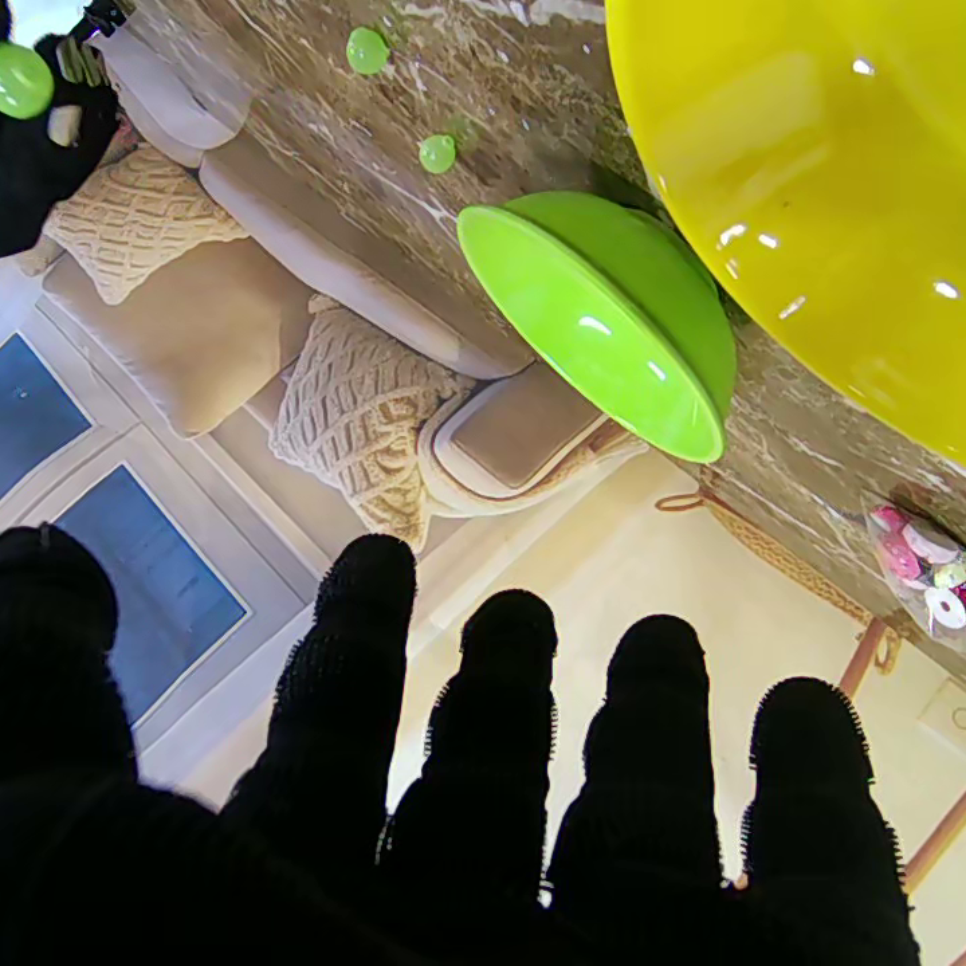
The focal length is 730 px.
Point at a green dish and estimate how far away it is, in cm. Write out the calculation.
Pixel: (629, 319)
Opposite edges: (509, 203), (728, 409)
Span in the image = √((728 - 509)² + (409 - 203)²) = 301 px
Physical span ≈ 11.0 cm
Depth = focal length × physical span / span in the image = 730 × 11.0 / 301 = 26.7 cm
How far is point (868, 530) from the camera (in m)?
0.377
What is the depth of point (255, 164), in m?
0.757
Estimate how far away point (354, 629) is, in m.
0.113
